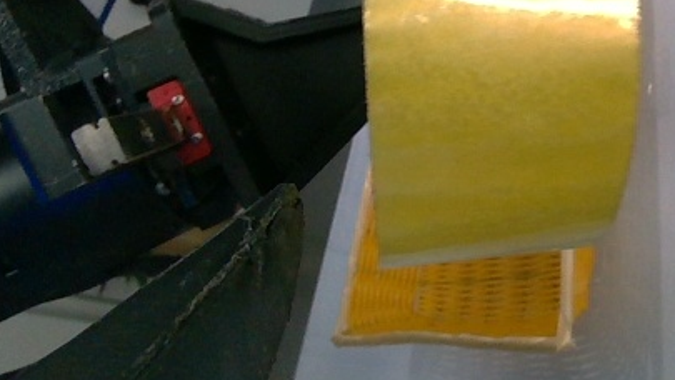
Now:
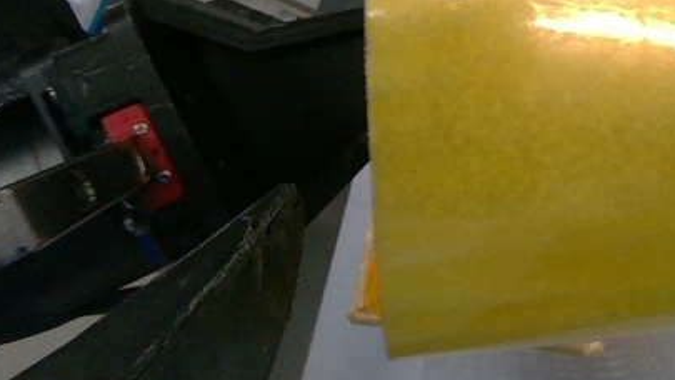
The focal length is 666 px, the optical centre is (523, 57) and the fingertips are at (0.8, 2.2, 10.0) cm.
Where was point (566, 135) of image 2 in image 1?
[510, 78]
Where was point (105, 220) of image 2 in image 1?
[145, 183]
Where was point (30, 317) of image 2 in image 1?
[74, 272]
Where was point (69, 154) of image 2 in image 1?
[117, 123]
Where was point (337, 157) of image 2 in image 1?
[333, 127]
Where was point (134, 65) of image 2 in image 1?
[173, 49]
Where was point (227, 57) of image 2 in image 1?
[240, 49]
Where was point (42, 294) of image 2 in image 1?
[89, 247]
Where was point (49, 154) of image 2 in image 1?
[101, 124]
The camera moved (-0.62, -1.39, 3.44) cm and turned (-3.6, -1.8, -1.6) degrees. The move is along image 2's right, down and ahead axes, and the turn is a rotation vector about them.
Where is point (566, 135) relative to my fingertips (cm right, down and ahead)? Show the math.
In image 1: (510, 78)
Lens distortion: small
Corrected for the turn = (510, 78) rotated by (3.6, 1.8, 1.6) degrees = (531, 36)
Disparity in y = 36 - 135 = -99 px
Pixels from centre = 36 - 57 = -21 px
Depth = (focal length * move down - pixels from centre * move ahead) / disparity = (666 * (-1.39) - (-21) * 3.44) / (-99) = (-925.74 - (-72.24)) / (-99) = -853.5 / (-99) = 8.6 cm
Right of the camera = (x - centre x) * depth / focal length = (566 - 523) * 8.6 / 666 = 0.6 cm
Down from the camera = (y - centre y) * depth / focal length = (135 - 57) * 8.6 / 666 = 1.0 cm
From the fingertips = (right, down, depth) - fingertips = (0.6, 1.0, 8.6) - (0.8, 2.2, 10.0) = (-0.2, -1.2, -1.4) cm
Between the fingers? maybe
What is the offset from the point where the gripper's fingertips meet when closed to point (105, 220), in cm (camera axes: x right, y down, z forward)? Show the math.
In image 1: (145, 183)
Lens distortion: small
Corrected for the turn = (145, 183) rotated by (3.6, 1.8, 1.6) degrees = (173, 128)
Disparity in y = 128 - 220 = -92 px
Pixels from centre = 128 - 57 = 71 px
Depth = (focal length * move down - pixels from centre * move ahead) / disparity = (666 * (-1.39) - 71 * 3.44) / (-92) = (-925.74 - 244.24) / (-92) = -1169.98 / (-92) = 12.7 cm
Right of the camera ~ -8.1 cm
Down from the camera ~ 3.2 cm
From the fingertips = (right, down, depth) - fingertips = (-8.1, 3.2, 12.7) - (0.8, 2.2, 10.0) = (-8.9, 1.0, 2.7) cm
Between the fingers? no
